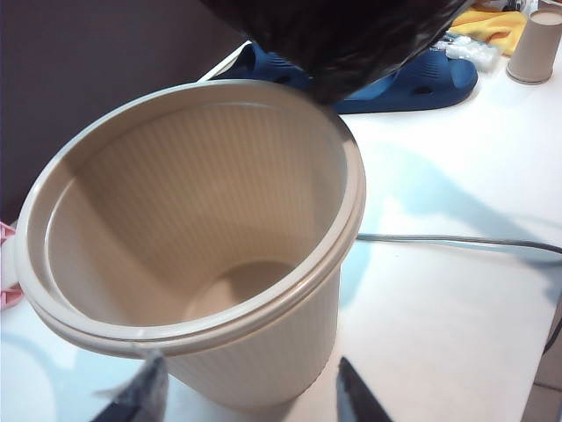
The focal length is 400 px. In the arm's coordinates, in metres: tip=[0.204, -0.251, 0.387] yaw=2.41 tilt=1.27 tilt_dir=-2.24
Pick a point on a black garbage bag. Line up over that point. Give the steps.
Black garbage bag: pixel (342, 36)
Where the gripper would land: below the picture
Offset right in the picture ≈ 0.037 m
Offset up in the picture ≈ 0.231 m
Picture right, in the arm's axes = (cos(yaw), sin(yaw)) = (cos(2.41), sin(2.41)) = (-0.744, 0.668)
Picture up, in the arm's axes = (-sin(yaw), cos(yaw)) = (-0.668, -0.744)
Move = offset right · picture right + offset up · picture up = 0.037 · (-0.744, 0.668) + 0.231 · (-0.668, -0.744) = (-0.182, -0.147) m
Target = tip + move = (0.204, -0.251) + (-0.182, -0.147) = (0.022, -0.398) m
Length of the move = √((-0.182)² + (-0.147)²) = 0.234 m
Already lined up (within 0.02 m)? 0.234 ≥ 0.02, so no
